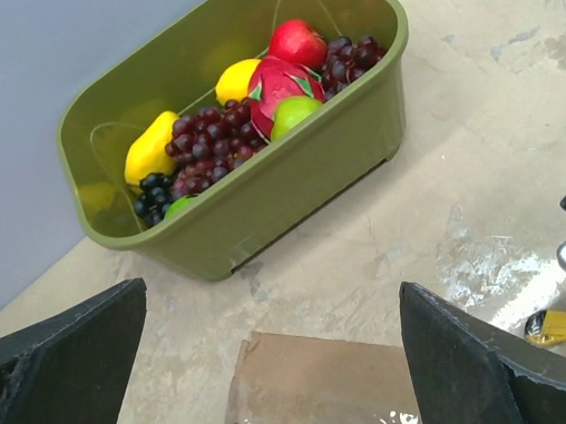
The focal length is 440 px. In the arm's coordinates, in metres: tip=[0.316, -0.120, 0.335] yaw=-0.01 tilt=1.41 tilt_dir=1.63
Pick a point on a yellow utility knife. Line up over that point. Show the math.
Yellow utility knife: pixel (548, 328)
Going straight down, the gripper lands at: (345, 356)
Offset right in the picture ≈ 0.135 m
Offset up in the picture ≈ 0.060 m
Picture right, in the arm's axes = (cos(yaw), sin(yaw)) = (cos(-0.01), sin(-0.01)) = (1.000, -0.010)
Picture up, in the arm's axes = (-sin(yaw), cos(yaw)) = (0.010, 1.000)
Move = offset right × picture right + offset up × picture up = 0.135 × (1.000, -0.010) + 0.060 × (0.010, 1.000) = (0.136, 0.059) m
Target = tip + move = (0.316, -0.120) + (0.136, 0.059) = (0.452, -0.061) m
Distance to move = √(0.136² + 0.059²) = 0.148 m
Lined up already (within 0.02 m)? 0.148 ≥ 0.02, so no
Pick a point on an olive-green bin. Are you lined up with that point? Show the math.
Olive-green bin: pixel (355, 131)
Going straight down, the gripper lands at: (345, 356)
Offset right in the picture ≈ -0.002 m
Offset up in the picture ≈ 0.250 m
Picture right, in the arm's axes = (cos(yaw), sin(yaw)) = (cos(-0.01), sin(-0.01)) = (1.000, -0.010)
Picture up, in the arm's axes = (-sin(yaw), cos(yaw)) = (0.010, 1.000)
Move = offset right × picture right + offset up × picture up = -0.002 × (1.000, -0.010) + 0.250 × (0.010, 1.000) = (0.001, 0.250) m
Target = tip + move = (0.316, -0.120) + (0.001, 0.250) = (0.317, 0.130) m
Distance to move = √(0.001² + 0.250²) = 0.250 m
Lined up (within 0.02 m)? 0.250 ≥ 0.02, so no
